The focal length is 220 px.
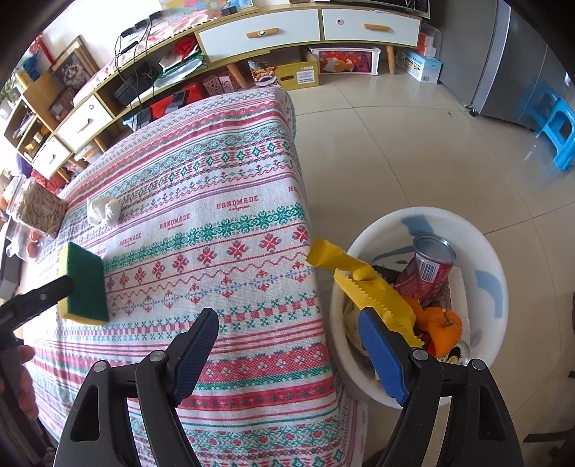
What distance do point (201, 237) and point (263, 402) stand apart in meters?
0.149

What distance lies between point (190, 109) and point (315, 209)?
1.215 feet

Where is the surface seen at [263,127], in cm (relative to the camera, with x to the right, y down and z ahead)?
(-3.1, -15.3, 23.8)

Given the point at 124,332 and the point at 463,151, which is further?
the point at 463,151

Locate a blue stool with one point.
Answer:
(560, 132)

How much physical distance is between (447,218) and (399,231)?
5.3cm

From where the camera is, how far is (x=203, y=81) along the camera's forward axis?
2.452 feet

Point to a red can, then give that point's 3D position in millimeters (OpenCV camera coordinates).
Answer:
(427,266), at (128, 12, 177)

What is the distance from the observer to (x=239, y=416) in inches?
5.22

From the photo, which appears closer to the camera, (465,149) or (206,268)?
(206,268)

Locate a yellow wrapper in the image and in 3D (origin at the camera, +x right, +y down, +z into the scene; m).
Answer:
[363, 283], at (0.050, 0.021, 0.141)

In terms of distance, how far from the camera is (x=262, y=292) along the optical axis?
0.553 feet

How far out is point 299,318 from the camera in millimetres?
159

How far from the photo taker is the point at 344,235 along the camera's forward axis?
0.510 metres

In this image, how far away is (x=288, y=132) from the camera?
9.72 inches

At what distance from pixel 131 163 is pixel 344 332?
361mm

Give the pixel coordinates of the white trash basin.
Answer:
(482, 251)

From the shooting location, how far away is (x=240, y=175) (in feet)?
0.701

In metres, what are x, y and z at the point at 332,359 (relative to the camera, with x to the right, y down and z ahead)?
(0.034, 0.084, 0.159)

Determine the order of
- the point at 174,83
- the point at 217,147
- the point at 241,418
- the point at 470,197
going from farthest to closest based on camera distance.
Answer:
the point at 174,83, the point at 470,197, the point at 217,147, the point at 241,418

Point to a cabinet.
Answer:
[306,28]

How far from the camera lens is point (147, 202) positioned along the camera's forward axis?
21.9 cm
